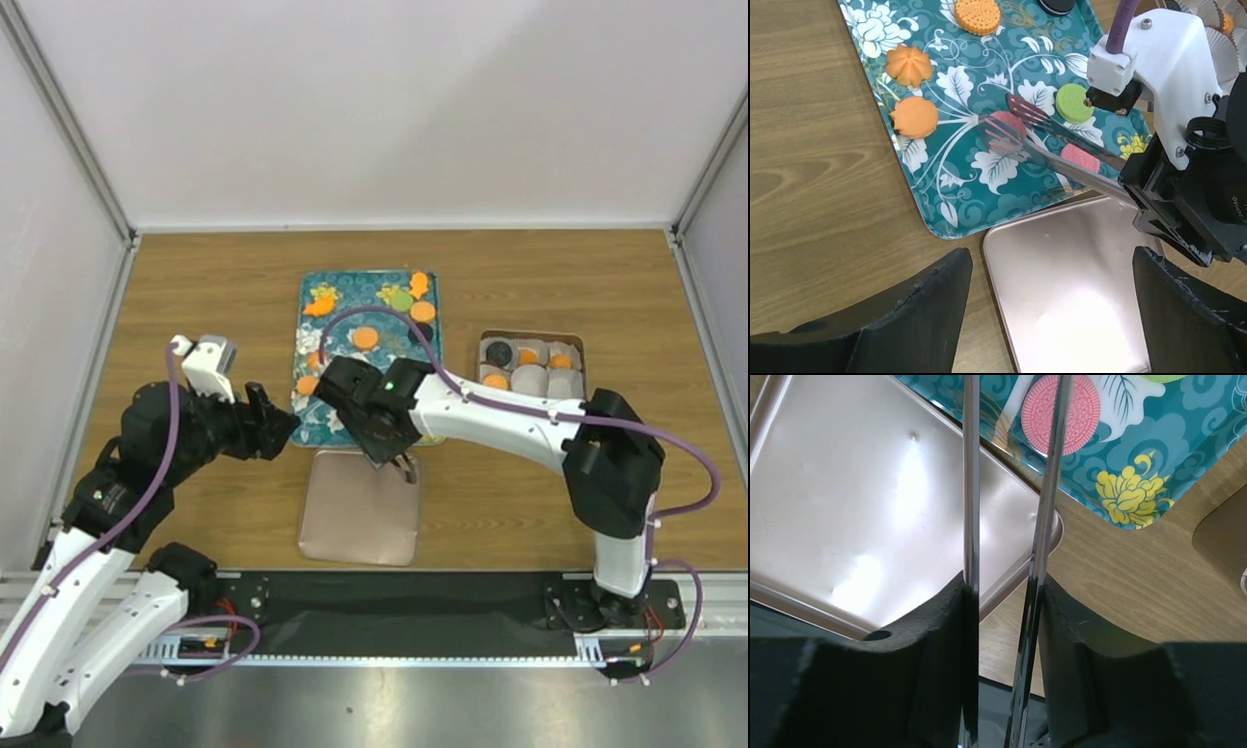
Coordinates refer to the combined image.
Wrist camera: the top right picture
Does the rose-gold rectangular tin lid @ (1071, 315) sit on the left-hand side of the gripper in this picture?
No.

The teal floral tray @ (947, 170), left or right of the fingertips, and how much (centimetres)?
Left 9.8 centimetres.

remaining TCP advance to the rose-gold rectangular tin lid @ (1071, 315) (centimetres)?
About 7.3 centimetres.

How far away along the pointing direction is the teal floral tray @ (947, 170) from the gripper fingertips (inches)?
About 6.7 inches.

